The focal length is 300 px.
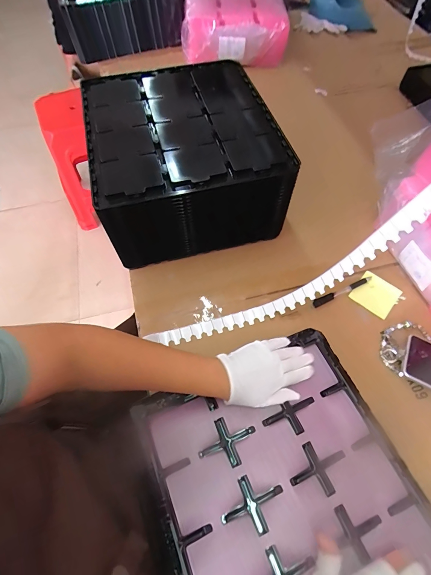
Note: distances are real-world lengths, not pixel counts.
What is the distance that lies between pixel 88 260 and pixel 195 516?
1.486 metres

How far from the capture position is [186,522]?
38.7 centimetres

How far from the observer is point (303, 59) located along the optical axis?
0.980 metres

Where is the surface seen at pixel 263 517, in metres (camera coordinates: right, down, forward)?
(0.063, 0.303, 0.394)

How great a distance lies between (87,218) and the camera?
150.8 centimetres

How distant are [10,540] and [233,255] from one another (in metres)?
0.524

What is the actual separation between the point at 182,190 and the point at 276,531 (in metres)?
0.501

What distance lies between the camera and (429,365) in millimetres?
713

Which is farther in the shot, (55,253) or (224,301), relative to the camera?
(55,253)

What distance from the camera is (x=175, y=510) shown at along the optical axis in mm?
393

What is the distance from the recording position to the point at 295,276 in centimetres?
64.0

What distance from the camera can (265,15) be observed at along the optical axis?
85.2 centimetres

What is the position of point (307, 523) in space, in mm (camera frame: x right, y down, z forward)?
(121, 310, 393)

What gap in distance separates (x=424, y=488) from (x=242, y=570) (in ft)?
1.021

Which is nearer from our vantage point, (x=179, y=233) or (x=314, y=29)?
(x=179, y=233)

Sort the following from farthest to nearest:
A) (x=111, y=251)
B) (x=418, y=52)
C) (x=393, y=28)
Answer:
(x=111, y=251) > (x=393, y=28) > (x=418, y=52)

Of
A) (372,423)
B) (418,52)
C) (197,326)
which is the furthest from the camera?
(418,52)

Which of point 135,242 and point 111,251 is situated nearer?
point 135,242

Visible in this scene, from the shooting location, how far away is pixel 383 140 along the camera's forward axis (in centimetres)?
55.2

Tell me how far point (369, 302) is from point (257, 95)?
0.465 metres

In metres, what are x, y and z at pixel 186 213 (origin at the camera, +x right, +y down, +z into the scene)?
(-0.050, -0.128, 0.518)

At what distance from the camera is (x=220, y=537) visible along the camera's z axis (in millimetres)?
383

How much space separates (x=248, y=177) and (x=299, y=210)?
1.198 ft
